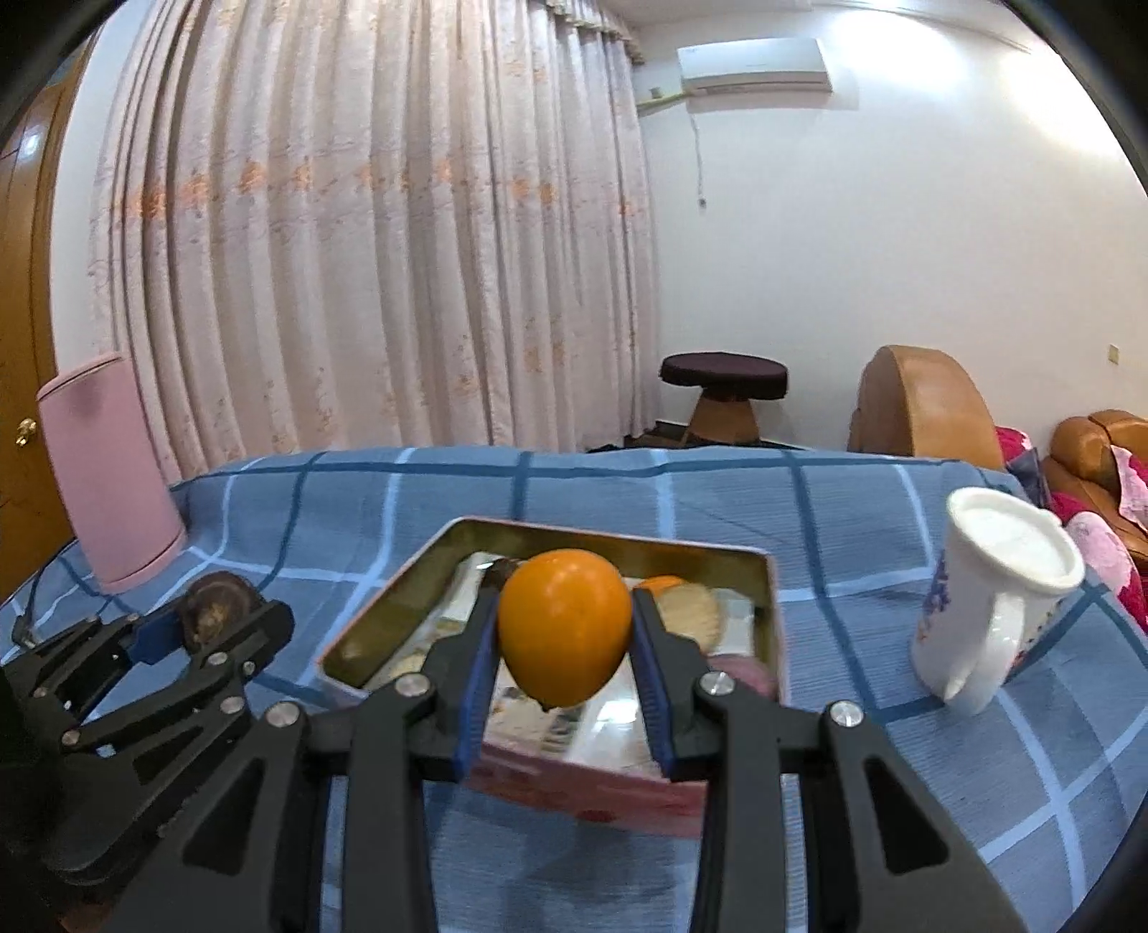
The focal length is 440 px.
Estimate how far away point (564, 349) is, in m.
1.822
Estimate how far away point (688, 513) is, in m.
0.294
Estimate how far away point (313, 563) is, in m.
0.312
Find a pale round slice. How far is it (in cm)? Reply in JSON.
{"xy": [687, 607], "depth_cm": 17.7}
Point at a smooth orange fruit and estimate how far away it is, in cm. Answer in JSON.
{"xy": [564, 607], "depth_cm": 9.8}
